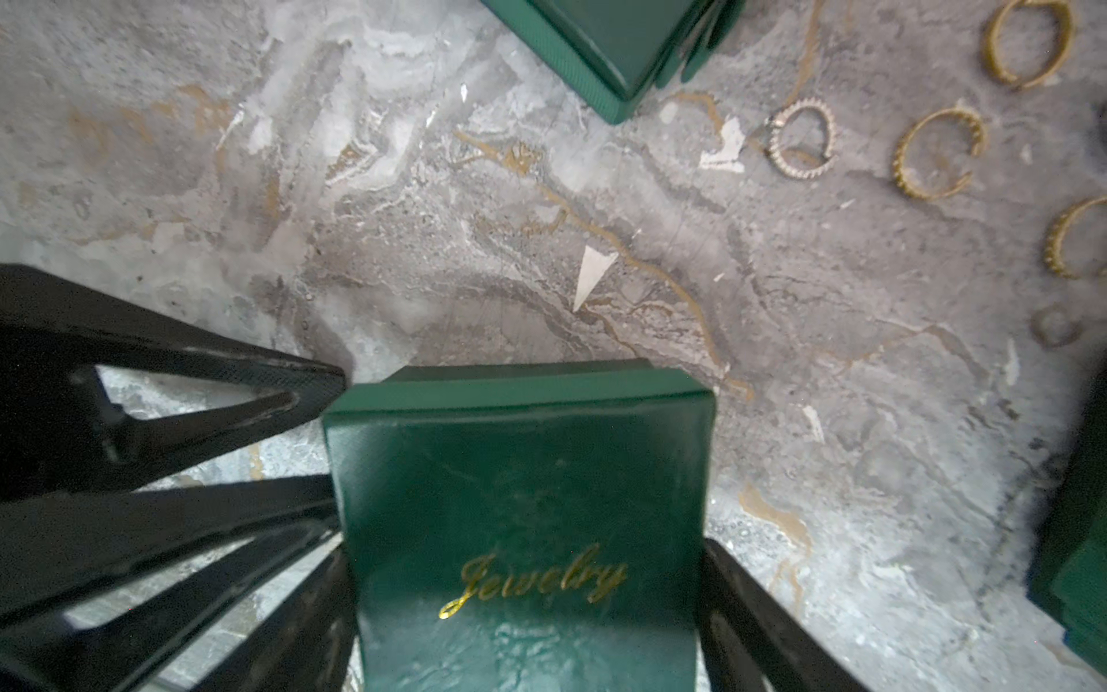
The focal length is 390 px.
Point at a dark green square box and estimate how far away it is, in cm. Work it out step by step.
Location: (520, 484)
Opposite edges: (343, 526), (702, 526)
Size in pixels = 702 - 343 = 359 px
Physical size ≈ 7.9 cm
Depth = focal length · physical size / size in pixels = 390 · 7.9 / 359 = 8.6 cm
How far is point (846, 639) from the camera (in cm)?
13.8
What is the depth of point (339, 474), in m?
0.080
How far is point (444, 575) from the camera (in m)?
0.087
